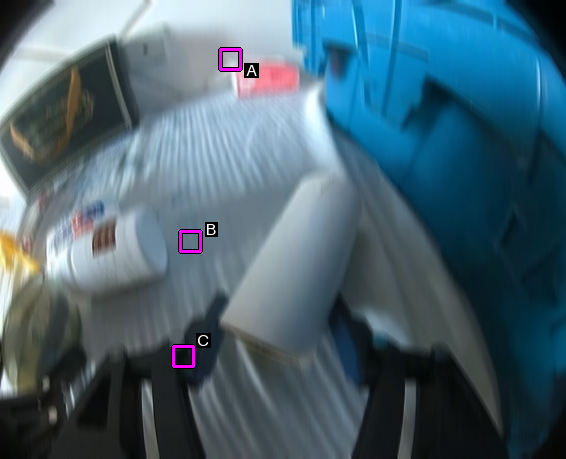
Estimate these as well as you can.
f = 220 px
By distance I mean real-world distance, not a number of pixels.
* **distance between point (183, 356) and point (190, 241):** 8.7 centimeters
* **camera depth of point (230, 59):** 28.8 centimeters
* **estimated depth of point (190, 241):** 13.9 centimeters
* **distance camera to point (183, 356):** 6.7 centimeters
